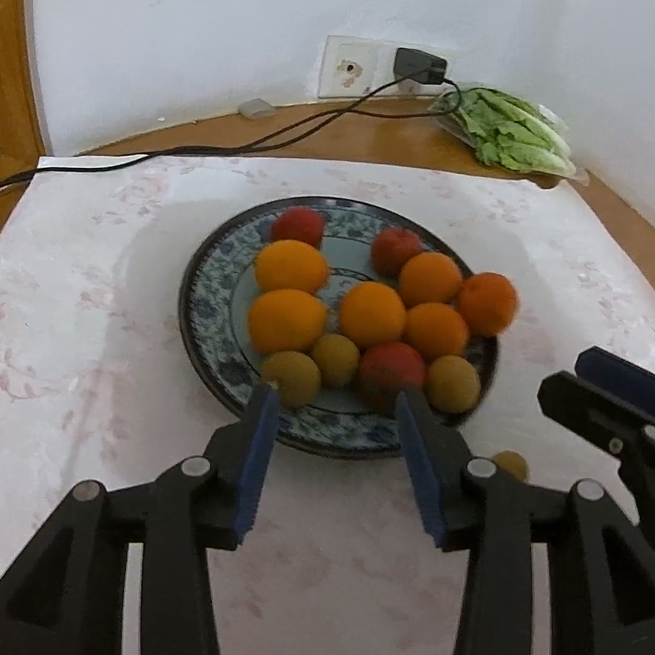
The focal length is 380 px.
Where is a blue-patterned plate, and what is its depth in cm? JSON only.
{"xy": [219, 288], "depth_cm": 19.7}
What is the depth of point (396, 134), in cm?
41.0
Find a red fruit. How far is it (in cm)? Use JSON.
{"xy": [304, 225], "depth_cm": 20.7}
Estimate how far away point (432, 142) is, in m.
0.418
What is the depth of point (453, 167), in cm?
38.2
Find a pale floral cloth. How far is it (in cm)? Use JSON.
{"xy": [66, 379], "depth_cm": 15.0}
